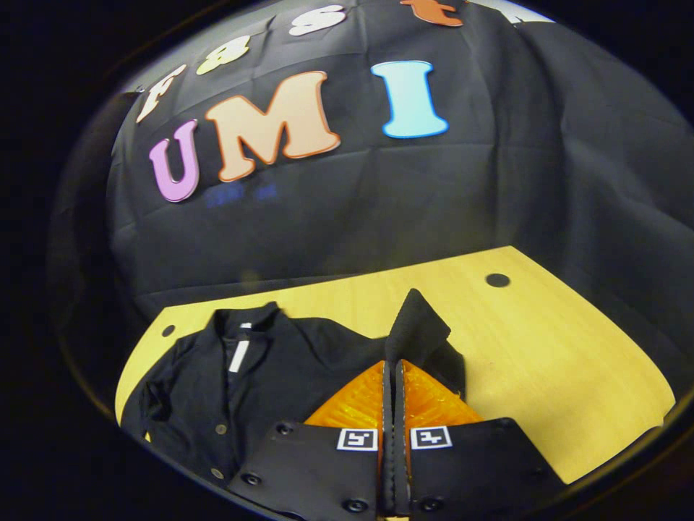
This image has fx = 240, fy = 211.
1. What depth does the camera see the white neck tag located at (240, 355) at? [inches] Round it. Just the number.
14
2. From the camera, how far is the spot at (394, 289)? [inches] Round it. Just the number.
19
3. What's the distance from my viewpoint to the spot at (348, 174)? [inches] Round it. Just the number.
22
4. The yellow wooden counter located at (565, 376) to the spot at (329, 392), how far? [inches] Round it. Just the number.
13
